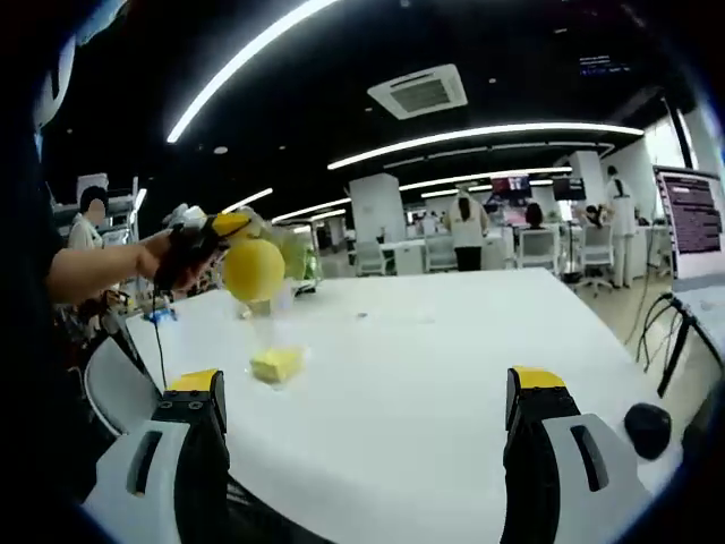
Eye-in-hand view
please estimate depth for the spot at pixel x=381, y=166
Use m. Leave out the unit.
Answer:
5.42
What's the front-to-back distance from the spot at pixel x=230, y=232 to the spot at pixel x=417, y=75, relative to the camera? Use m. Leave out the unit.
Answer:
1.42
Does the gap between the lens and the spot at pixel x=526, y=112 exceed 1.1 metres?
Answer:
Yes.
How far back from the lens is the spot at pixel x=545, y=154? Use m. Leave out the unit.
Answer:
4.41
Camera-to-spot at pixel x=448, y=122 range? Use m. Leave out the unit.
Answer:
3.21
Find the depth of the spot at pixel x=489, y=121. Use m. Leave out the unit.
Answer:
3.06
How far is the spot at pixel x=526, y=112 from the spot at pixel x=381, y=166? Use m. Leave out the unit.
Answer:
3.59
